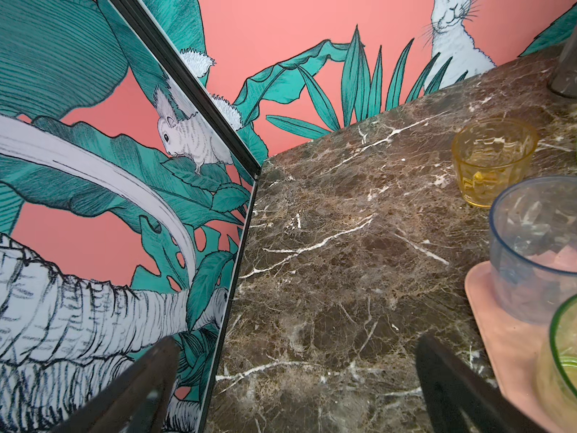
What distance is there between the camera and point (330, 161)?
0.566 metres

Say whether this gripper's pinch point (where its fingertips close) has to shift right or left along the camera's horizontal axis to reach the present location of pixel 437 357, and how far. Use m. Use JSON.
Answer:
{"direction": "right", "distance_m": 0.048}

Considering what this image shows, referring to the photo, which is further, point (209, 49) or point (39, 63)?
point (209, 49)

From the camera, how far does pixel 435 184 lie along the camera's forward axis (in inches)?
15.73

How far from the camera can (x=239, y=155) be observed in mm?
696

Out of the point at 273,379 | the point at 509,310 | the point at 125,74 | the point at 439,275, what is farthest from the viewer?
the point at 125,74

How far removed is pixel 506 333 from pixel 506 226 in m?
0.124

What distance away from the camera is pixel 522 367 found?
24.1cm

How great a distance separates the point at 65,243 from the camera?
1.032ft

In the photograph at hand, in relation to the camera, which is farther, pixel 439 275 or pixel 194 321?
pixel 194 321

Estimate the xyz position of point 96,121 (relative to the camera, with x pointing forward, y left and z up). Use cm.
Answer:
(37.7, 29.4, 13.6)

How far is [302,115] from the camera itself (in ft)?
2.011

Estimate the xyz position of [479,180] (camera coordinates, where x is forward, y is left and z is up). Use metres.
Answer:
(0.305, -0.245, 0.043)

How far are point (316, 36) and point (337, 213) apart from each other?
0.341 metres

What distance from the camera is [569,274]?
15.7cm

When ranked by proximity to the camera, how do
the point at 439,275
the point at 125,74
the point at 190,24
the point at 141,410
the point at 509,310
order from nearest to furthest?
the point at 141,410 → the point at 509,310 → the point at 439,275 → the point at 125,74 → the point at 190,24

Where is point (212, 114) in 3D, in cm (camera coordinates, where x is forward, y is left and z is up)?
(60.5, 18.9, 23.8)

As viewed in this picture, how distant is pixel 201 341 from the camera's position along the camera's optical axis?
0.469m

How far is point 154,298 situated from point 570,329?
477 mm

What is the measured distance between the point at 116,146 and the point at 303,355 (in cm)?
42.1

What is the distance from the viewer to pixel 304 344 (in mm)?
365

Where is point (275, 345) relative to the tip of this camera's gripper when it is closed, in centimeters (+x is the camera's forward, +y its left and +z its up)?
(28.9, 2.1, -13.9)

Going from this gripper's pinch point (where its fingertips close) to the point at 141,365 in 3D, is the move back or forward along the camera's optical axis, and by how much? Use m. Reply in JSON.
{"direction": "back", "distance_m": 0.017}

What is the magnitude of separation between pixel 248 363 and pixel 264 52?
562mm

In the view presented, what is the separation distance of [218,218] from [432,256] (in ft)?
1.449

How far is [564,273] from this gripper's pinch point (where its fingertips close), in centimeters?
19.3

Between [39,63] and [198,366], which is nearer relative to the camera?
[39,63]
